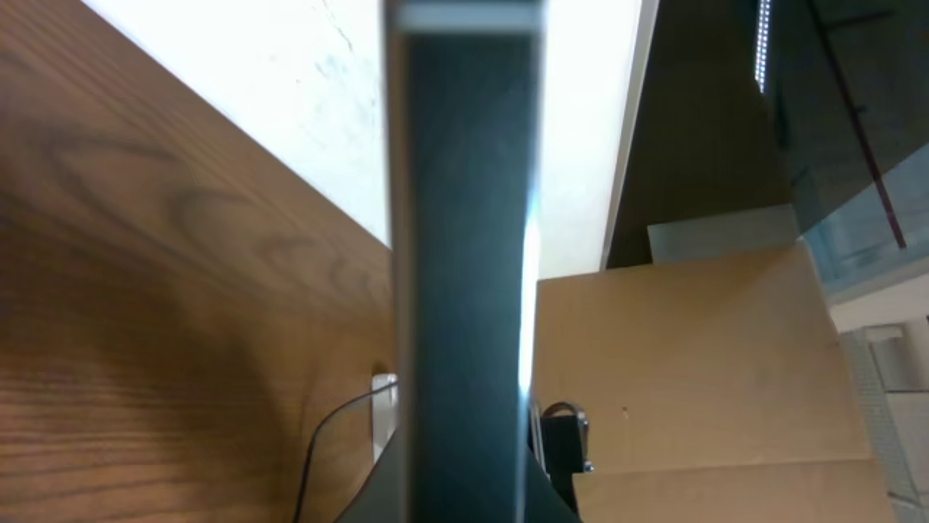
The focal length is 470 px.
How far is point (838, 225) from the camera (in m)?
2.973
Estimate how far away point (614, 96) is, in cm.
45.5
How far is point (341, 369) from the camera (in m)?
0.576
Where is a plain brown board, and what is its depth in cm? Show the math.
Location: (688, 347)
Edges: (681, 265), (708, 465)
Size in the image = sqrt((708 - 681)^2 + (465 - 265)^2) = 202 px
Actual size: about 40.4 cm
Depth = focal length * actual size / size in the image = 470 * 40.4 / 202 = 94.0 cm
